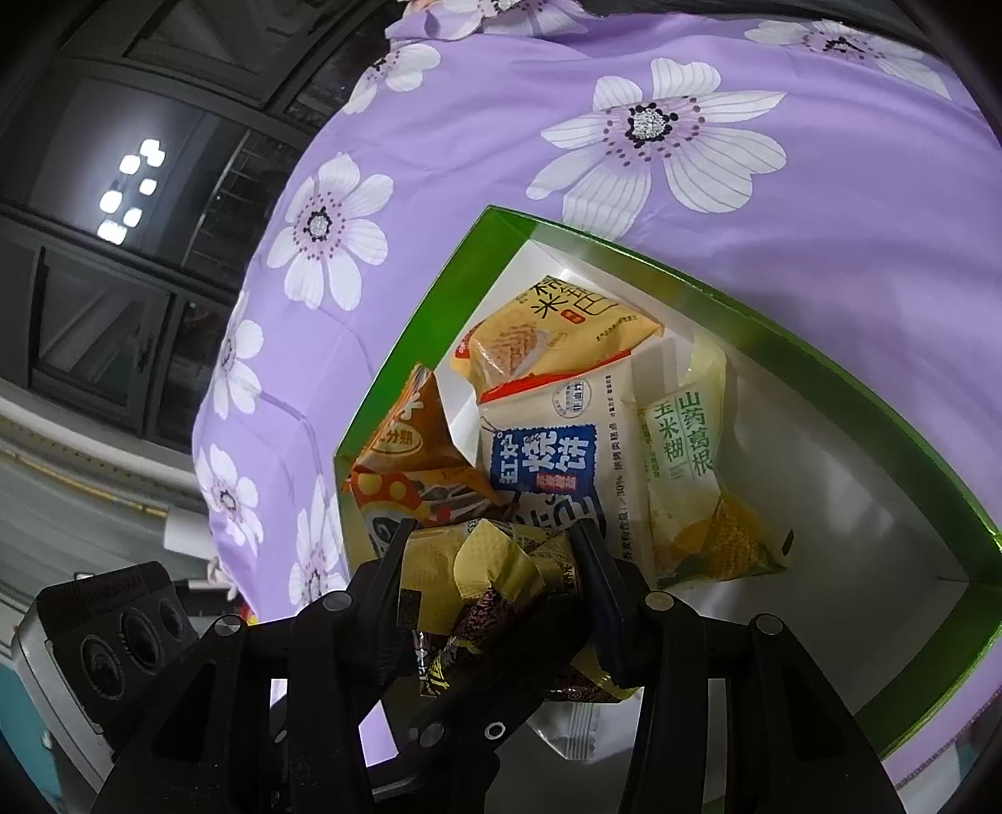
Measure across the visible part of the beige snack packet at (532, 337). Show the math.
Real size ≈ 8.8 cm
Edges: (457, 371), (615, 301)
Size in pixels = √((615 - 457)² + (371 - 301)²) = 173 px
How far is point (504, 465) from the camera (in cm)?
15.0
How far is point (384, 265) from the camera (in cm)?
46.4
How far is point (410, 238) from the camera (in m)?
0.44
